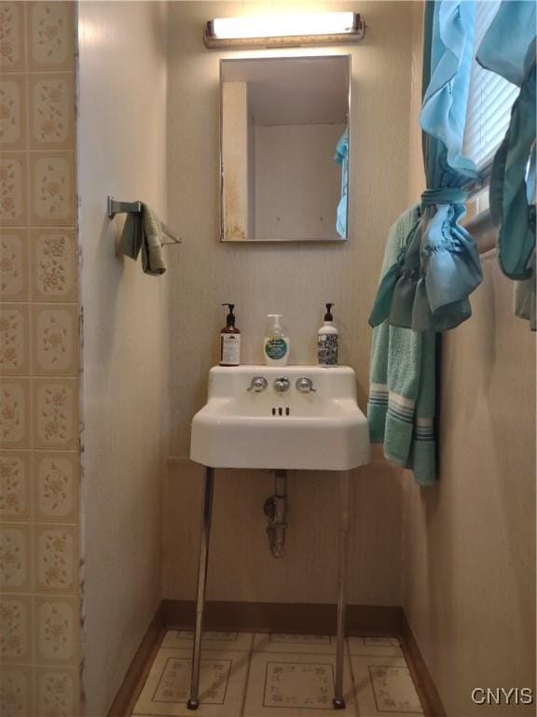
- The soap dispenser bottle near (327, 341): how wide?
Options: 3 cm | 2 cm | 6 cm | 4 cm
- 6 cm
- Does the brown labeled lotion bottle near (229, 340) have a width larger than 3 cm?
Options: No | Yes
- Yes
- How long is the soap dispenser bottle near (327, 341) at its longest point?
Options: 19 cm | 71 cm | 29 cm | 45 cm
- 19 cm
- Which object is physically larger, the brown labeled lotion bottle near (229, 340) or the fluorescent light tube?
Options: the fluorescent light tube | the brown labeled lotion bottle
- the fluorescent light tube
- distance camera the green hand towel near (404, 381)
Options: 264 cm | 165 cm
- 165 cm
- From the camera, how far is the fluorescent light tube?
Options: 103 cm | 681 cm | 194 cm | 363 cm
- 194 cm
